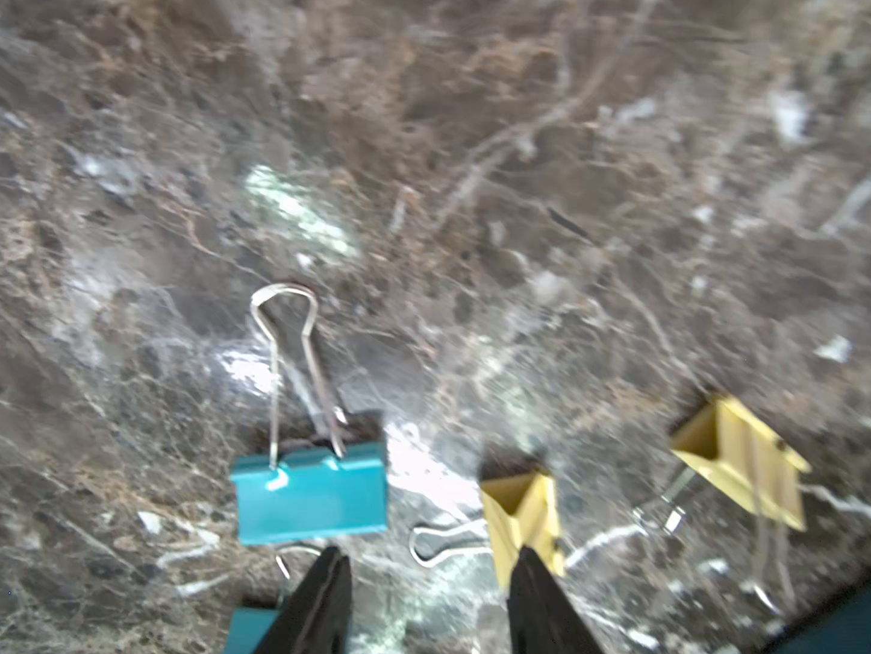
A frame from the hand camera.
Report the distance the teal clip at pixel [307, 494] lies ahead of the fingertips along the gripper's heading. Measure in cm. Something like 3.8 cm.
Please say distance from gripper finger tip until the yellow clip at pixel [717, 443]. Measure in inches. 4.3 in from the fingertips.
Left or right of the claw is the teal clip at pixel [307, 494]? For the teal clip at pixel [307, 494], it's left.
